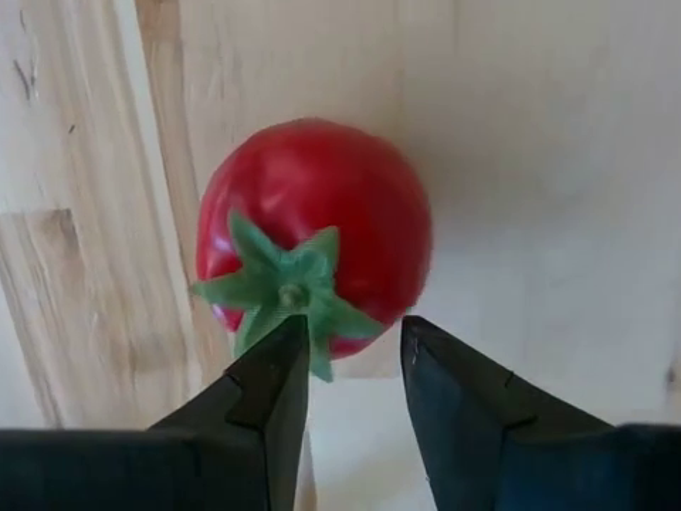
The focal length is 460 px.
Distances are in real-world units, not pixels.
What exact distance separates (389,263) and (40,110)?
14.6cm

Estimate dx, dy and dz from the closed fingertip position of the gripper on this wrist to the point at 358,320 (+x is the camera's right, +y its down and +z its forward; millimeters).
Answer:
(0, -4, 2)

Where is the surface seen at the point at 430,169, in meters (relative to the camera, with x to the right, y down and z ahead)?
(0.030, -0.029, 0.155)

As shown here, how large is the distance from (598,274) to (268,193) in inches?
4.57

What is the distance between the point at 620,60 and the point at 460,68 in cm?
4.6

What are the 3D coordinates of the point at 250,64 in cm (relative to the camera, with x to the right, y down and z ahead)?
(-3.0, -6.4, 15.3)

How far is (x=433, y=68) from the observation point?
0.146 meters

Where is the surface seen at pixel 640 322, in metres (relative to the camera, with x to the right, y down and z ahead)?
(0.103, 0.023, 0.162)

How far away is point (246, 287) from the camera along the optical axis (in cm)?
11.1

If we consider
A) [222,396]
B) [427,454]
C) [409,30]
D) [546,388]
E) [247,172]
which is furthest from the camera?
[546,388]

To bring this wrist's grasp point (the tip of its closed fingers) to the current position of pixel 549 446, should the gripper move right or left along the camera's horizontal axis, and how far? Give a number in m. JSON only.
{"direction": "right", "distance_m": 0.019}

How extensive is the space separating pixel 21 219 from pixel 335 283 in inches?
5.82

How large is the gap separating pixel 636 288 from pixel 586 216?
31 mm

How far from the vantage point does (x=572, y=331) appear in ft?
0.543

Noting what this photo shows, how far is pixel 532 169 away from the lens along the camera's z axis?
0.497 ft

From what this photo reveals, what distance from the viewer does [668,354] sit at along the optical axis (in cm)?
16.3

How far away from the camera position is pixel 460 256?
163 millimetres

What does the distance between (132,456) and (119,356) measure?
0.595ft

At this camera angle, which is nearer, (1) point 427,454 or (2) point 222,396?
(2) point 222,396

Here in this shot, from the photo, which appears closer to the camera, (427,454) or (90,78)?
(427,454)

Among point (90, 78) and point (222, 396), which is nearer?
point (222, 396)

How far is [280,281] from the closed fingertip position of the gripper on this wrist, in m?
0.024

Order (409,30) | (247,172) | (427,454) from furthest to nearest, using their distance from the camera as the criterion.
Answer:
(409,30), (247,172), (427,454)

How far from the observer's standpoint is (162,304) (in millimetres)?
184

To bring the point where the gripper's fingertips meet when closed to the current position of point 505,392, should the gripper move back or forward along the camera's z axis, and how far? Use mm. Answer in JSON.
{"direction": "back", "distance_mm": 40}

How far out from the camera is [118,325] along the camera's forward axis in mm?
190

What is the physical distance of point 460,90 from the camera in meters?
0.147
